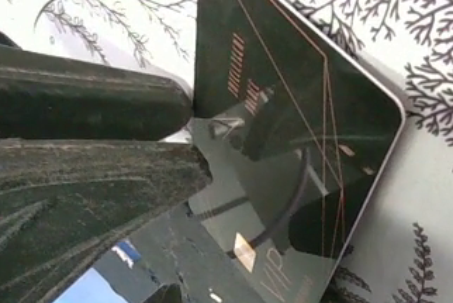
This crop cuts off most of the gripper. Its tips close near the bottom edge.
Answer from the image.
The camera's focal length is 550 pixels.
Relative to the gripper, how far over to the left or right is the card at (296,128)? right: 1.1 cm
